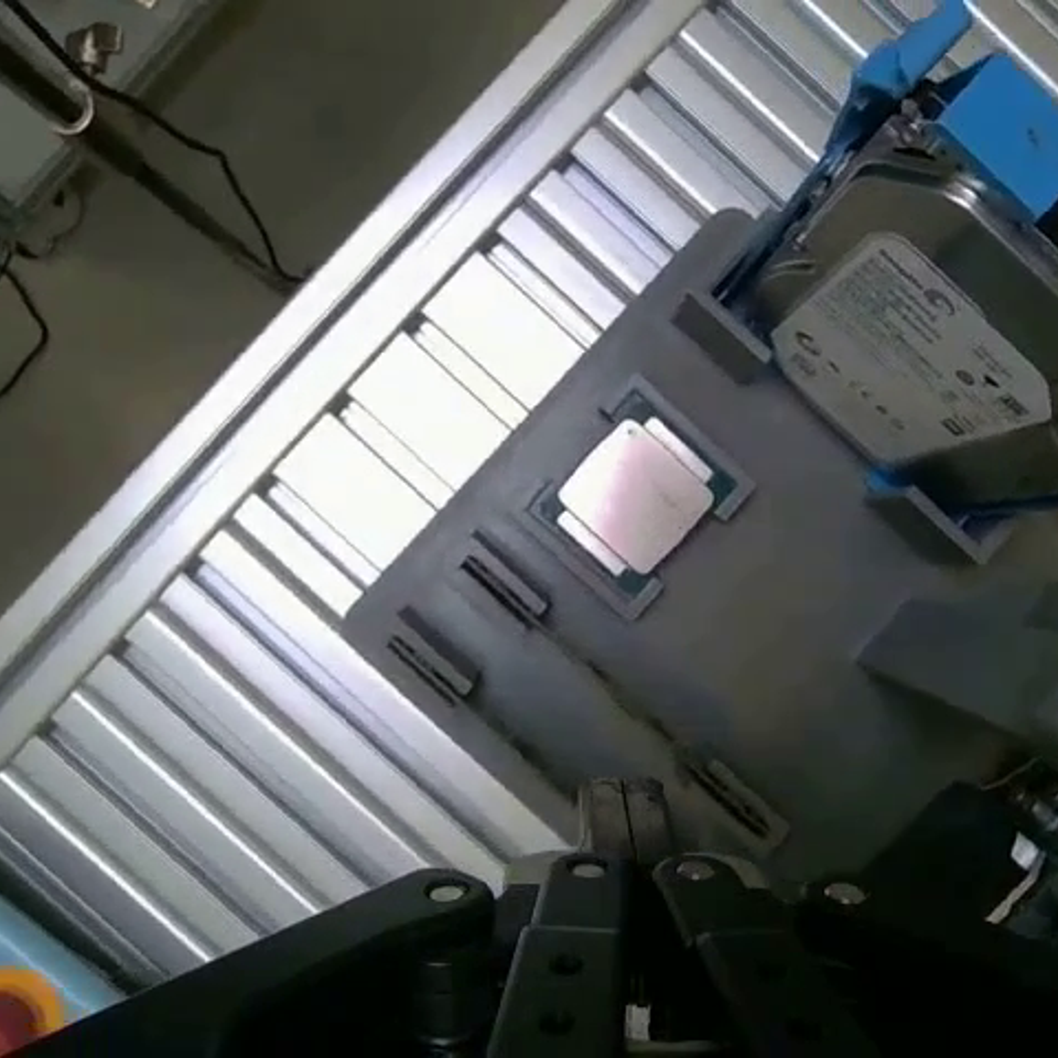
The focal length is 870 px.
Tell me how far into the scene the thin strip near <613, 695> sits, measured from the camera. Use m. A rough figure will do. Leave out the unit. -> 0.31
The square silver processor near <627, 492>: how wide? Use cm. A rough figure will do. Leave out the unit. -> 5
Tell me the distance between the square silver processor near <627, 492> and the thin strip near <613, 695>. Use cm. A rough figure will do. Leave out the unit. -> 7
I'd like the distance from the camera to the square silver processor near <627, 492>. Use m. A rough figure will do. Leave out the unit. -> 0.29
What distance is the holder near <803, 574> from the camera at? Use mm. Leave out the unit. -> 307
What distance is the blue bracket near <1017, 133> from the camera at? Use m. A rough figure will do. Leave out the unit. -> 0.15
